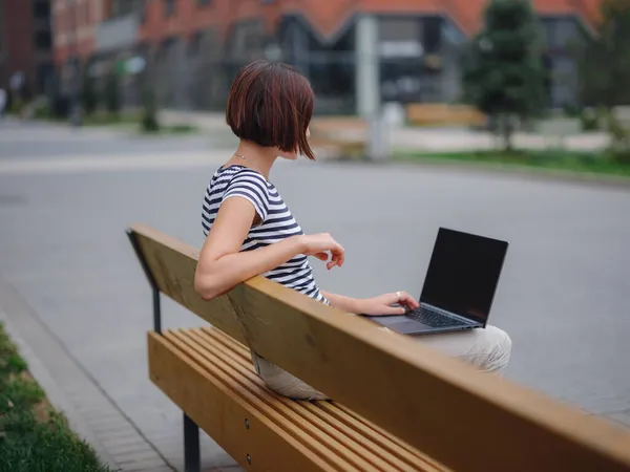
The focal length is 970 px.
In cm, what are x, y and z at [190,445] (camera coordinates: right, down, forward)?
(-54, 91, 423)

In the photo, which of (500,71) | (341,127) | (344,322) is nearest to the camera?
(344,322)

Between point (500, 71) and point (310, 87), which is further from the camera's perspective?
point (500, 71)

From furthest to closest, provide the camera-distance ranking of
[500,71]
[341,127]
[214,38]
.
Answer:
1. [214,38]
2. [341,127]
3. [500,71]

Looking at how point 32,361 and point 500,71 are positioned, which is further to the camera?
point 500,71

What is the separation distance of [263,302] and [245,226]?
0.25 meters

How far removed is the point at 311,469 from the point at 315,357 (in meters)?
0.37

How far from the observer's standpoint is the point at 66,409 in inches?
206

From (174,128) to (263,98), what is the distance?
1727 inches

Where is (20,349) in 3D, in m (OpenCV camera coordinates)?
(-1.96, 0.76, 6.48)

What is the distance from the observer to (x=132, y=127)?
174 feet

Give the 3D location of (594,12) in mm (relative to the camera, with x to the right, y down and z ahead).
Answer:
(16066, -12871, 55906)

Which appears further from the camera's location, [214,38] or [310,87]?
[214,38]

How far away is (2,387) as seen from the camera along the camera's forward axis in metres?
5.39

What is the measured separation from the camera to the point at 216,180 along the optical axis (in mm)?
3426

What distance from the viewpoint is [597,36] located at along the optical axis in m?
27.1

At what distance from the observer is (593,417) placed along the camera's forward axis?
184 centimetres

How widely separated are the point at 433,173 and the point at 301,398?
1884cm

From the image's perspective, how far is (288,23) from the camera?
54125mm

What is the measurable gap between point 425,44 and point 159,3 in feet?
79.3

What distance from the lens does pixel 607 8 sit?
26.8 m

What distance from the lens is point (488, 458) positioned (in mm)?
2016

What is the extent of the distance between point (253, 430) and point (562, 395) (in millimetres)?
2724
